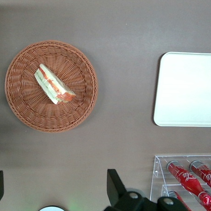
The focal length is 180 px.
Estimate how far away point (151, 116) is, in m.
0.66
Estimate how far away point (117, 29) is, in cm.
60.1
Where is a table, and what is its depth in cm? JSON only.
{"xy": [126, 25], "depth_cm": 60.0}
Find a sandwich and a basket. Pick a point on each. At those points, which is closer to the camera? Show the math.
Sandwich: pixel (54, 84), depth: about 54.0 cm
Basket: pixel (20, 102), depth: about 60.0 cm
Compare the depths: 54.0 < 60.0
Closer: sandwich
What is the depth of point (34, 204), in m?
0.70
